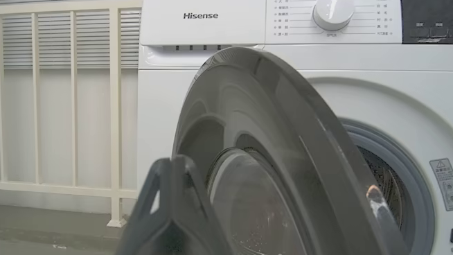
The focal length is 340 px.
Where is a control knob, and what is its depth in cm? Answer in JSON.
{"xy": [334, 6], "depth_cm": 47.4}
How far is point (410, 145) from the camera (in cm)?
48.6
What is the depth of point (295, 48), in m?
0.50
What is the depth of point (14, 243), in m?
1.34
